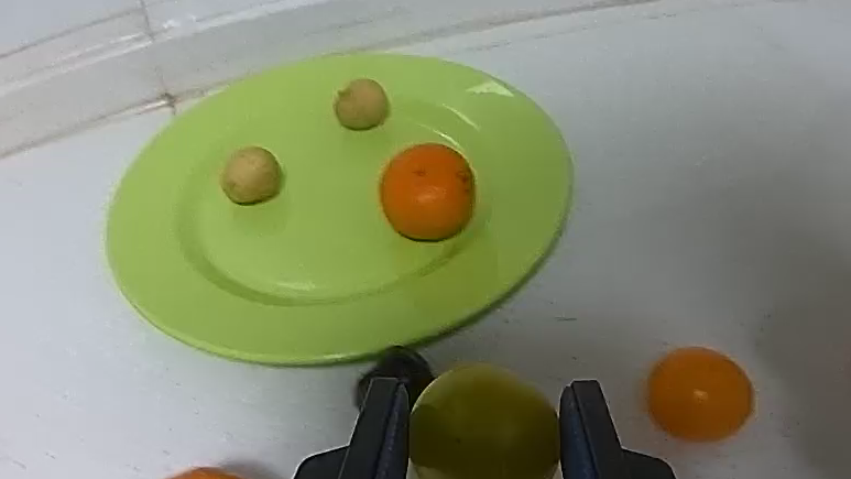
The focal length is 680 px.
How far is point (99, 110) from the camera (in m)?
0.38
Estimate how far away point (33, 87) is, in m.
0.35
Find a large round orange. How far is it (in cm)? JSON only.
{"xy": [426, 183], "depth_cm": 27.2}
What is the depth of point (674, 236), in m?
0.30
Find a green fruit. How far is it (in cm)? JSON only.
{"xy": [481, 426], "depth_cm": 11.3}
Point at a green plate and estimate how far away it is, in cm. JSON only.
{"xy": [298, 278], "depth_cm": 27.5}
